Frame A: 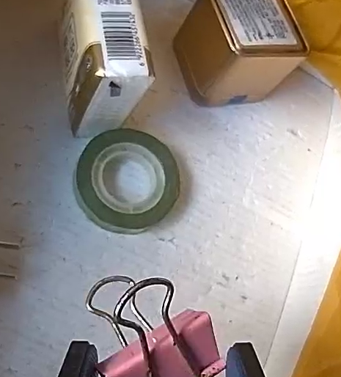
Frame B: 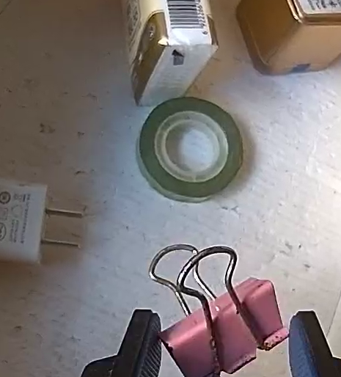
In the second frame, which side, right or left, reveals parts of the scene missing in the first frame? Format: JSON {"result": "left"}
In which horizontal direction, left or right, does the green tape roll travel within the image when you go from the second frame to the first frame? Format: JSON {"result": "left"}
